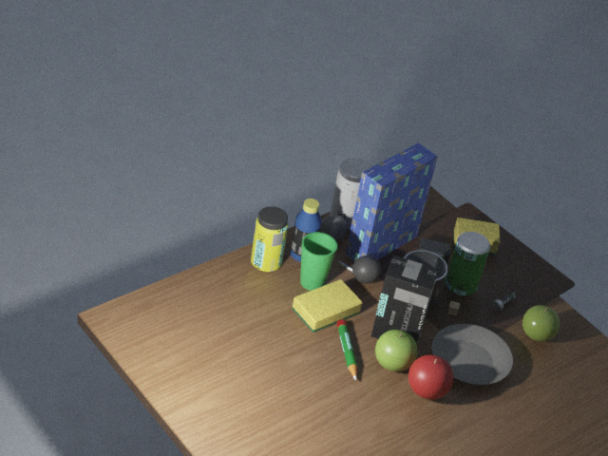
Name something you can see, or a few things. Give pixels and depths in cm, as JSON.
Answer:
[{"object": "cup", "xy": [316, 259], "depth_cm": 242.0}, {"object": "box", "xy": [390, 202], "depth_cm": 247.7}]

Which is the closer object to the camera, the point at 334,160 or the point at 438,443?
the point at 438,443

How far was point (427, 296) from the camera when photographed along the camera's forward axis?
230.5 cm

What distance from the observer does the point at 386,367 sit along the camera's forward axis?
232.5cm

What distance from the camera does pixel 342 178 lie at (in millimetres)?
2564

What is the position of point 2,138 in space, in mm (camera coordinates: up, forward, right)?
(273, 3831, -919)

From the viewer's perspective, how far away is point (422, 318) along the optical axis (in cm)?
234.2

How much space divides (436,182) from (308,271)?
1.565 m

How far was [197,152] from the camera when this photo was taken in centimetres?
390.3

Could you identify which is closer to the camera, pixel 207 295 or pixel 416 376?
pixel 416 376

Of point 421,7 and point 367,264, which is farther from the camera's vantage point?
point 421,7

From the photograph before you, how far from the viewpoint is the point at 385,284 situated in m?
2.319

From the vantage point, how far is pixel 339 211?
2609 millimetres

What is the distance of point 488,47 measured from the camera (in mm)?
4587

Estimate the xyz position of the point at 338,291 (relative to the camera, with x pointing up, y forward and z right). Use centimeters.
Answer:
(-12.3, 245.0, 6.8)

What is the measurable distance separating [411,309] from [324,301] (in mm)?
183

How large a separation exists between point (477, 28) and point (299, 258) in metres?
2.379

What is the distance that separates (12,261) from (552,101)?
198.2cm
